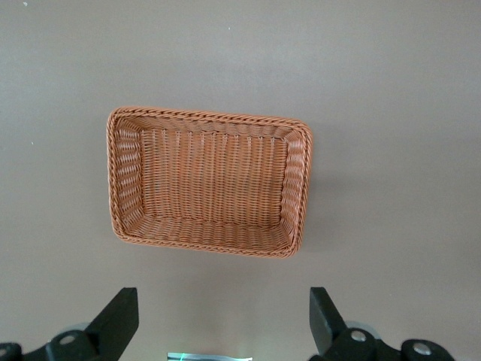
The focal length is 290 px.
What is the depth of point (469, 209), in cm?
54.1
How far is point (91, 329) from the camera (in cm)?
11.5
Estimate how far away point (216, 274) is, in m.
0.600
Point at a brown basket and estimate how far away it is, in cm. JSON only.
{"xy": [206, 180], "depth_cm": 55.4}
